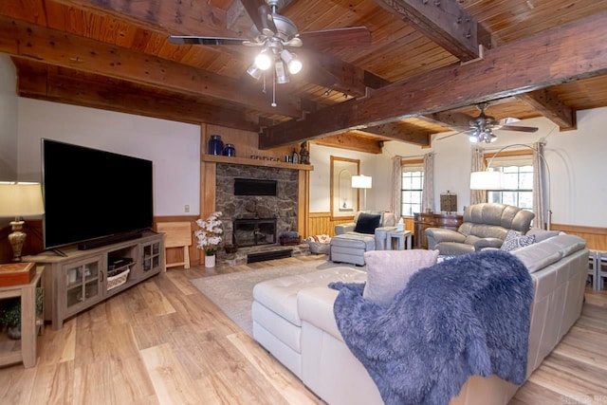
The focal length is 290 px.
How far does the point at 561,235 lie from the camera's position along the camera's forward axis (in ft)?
9.60

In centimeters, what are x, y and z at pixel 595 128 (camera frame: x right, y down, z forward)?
(465, -118, 466)

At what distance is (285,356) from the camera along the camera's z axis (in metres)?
2.11

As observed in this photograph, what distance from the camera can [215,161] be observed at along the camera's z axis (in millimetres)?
5141

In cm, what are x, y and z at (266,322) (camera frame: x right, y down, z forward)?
(-29, 94, 230)

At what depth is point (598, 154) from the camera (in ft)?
15.1

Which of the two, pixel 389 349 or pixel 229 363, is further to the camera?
pixel 229 363

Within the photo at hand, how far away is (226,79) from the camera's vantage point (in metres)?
3.75

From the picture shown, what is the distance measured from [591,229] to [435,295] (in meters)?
5.25

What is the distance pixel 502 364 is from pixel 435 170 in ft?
19.5

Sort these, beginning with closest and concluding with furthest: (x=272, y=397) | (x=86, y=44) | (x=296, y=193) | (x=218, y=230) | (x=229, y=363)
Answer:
(x=272, y=397)
(x=229, y=363)
(x=86, y=44)
(x=218, y=230)
(x=296, y=193)

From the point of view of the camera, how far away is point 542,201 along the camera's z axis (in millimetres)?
5137

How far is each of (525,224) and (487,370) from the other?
4215 mm

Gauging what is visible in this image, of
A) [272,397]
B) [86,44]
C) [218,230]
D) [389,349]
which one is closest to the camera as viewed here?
[389,349]

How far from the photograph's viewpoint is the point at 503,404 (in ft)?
5.64

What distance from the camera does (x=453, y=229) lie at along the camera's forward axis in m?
5.94

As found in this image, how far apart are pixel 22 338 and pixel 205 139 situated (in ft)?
12.1

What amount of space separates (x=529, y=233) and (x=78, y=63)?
5380 mm

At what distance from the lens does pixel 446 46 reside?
237 centimetres

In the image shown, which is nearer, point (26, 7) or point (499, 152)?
point (26, 7)

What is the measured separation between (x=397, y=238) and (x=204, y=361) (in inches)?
161

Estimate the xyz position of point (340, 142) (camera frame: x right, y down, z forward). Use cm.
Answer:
(88, -145, 707)

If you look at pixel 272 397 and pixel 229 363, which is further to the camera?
pixel 229 363
